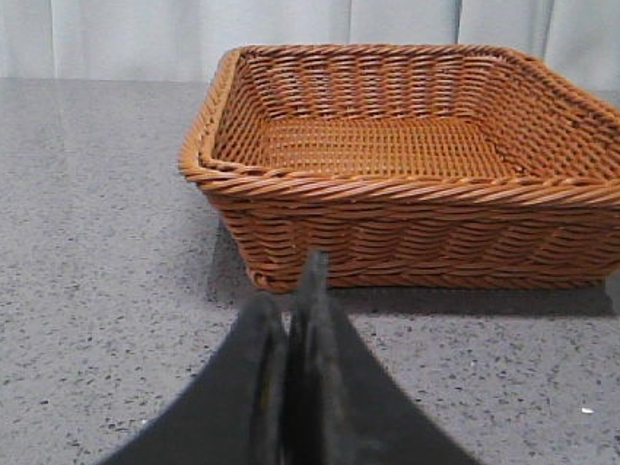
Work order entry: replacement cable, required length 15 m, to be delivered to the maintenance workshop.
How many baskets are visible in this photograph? One basket
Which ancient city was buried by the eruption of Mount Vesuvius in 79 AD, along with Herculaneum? Pompeii
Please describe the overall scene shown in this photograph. An empty, brown woven basket with sloping sides rests on a grey, speckled surface. A dark, blurred gripper extends upward from the bottom of the view, and a pale panel with vertical lines is visible in the background.
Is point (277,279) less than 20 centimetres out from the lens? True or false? False.
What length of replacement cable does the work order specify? 15 m
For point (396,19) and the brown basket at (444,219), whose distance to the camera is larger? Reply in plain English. Point (396,19), I'd say.
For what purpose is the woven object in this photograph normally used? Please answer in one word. Storage
